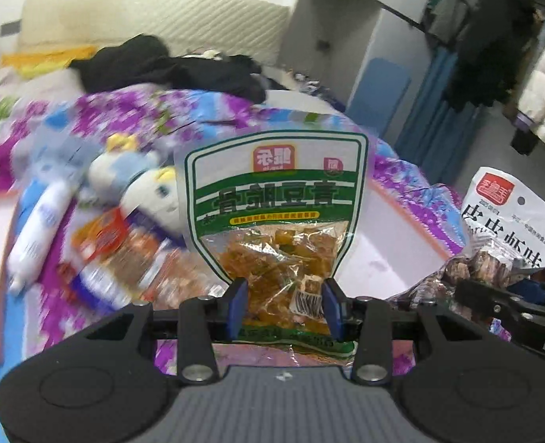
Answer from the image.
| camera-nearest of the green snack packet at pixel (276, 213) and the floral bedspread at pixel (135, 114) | the green snack packet |
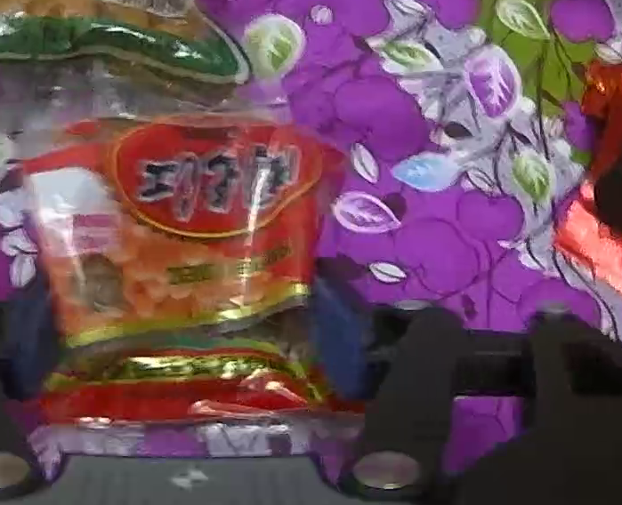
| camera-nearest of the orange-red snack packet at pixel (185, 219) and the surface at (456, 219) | the orange-red snack packet at pixel (185, 219) |
